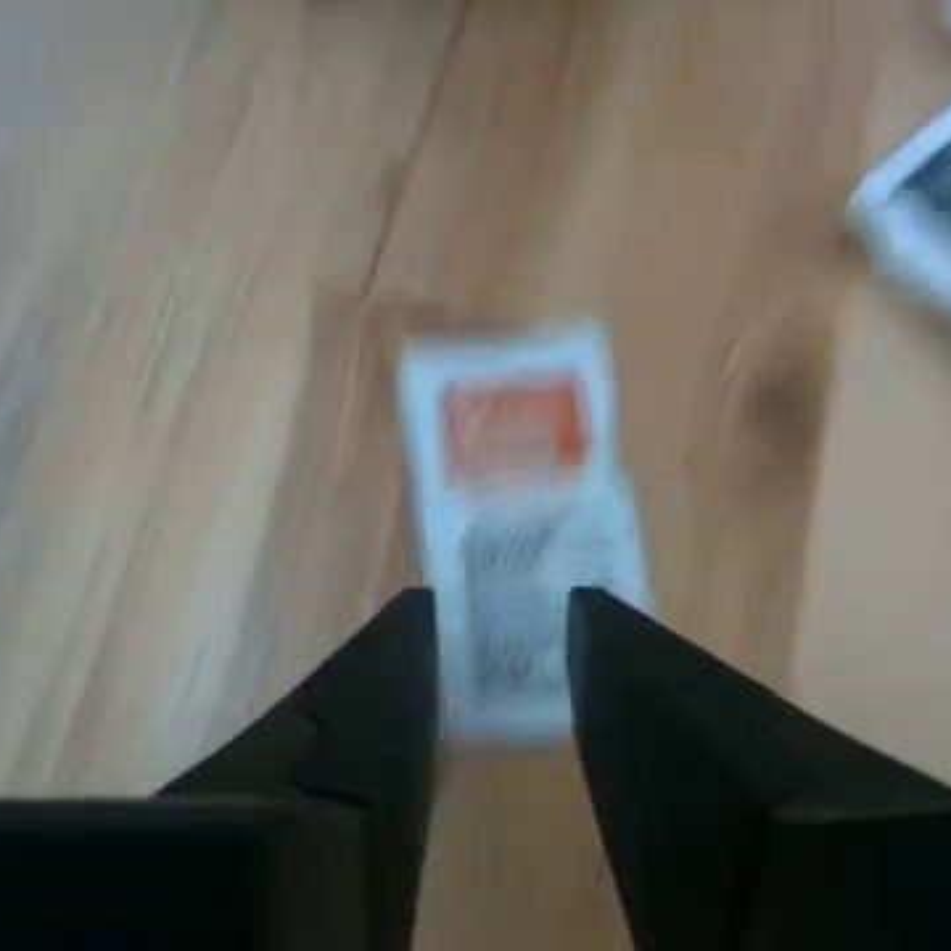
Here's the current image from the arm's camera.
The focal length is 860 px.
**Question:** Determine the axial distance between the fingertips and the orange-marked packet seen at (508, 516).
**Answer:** 22 millimetres

